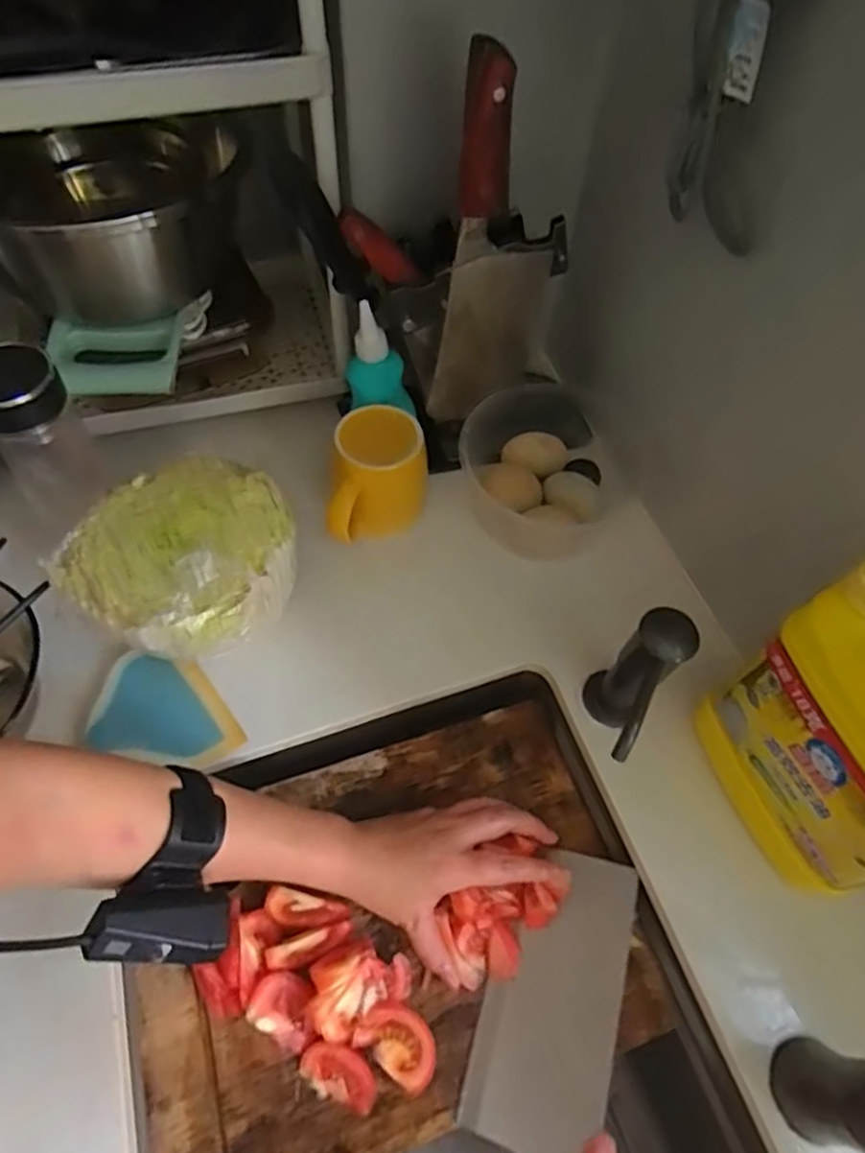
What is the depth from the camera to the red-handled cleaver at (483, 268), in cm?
50.3
